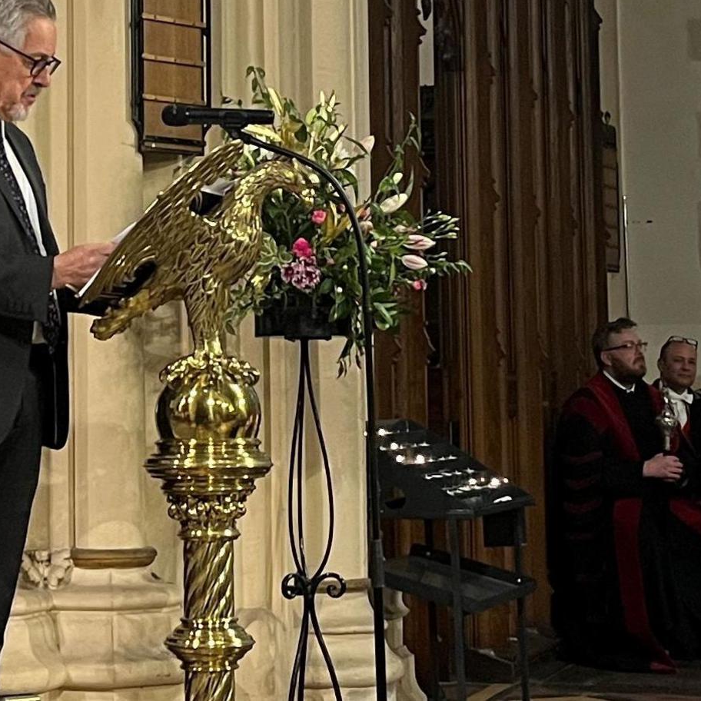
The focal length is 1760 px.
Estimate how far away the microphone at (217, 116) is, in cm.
372.1
